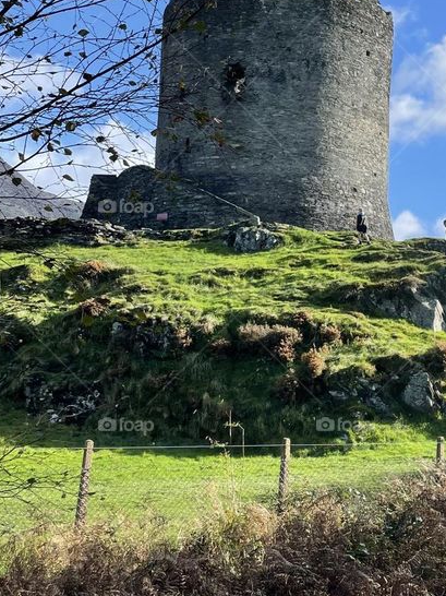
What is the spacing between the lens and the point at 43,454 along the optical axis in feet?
58.3

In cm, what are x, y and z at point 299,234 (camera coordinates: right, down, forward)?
(266, -222, 3298)

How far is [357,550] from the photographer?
8.97 meters

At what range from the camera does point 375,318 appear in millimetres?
24553

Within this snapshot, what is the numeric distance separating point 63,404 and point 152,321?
288 cm

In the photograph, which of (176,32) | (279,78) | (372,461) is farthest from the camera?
(279,78)

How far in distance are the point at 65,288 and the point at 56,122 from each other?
3.09 feet

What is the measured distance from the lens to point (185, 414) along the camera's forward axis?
2025 centimetres

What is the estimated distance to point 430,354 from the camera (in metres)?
21.5

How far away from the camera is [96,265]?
25951 mm

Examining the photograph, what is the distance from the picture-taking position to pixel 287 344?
21.6m

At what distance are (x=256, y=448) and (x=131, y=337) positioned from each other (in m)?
4.87

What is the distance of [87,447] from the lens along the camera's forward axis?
11.8 m

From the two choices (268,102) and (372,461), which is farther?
(268,102)

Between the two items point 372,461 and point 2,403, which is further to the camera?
point 2,403

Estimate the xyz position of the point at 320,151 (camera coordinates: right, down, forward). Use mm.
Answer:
(3662, -5541, 35479)

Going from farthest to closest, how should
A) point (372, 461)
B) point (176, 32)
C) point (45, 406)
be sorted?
point (45, 406) > point (372, 461) > point (176, 32)

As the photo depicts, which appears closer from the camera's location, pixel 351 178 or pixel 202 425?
pixel 202 425

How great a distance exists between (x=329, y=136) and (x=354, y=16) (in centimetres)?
521

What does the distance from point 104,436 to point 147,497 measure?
21.4 feet

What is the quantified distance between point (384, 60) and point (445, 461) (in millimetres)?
26988

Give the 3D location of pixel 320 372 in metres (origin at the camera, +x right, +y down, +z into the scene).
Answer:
(2.08, 1.55, 20.48)

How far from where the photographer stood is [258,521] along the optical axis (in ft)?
32.1
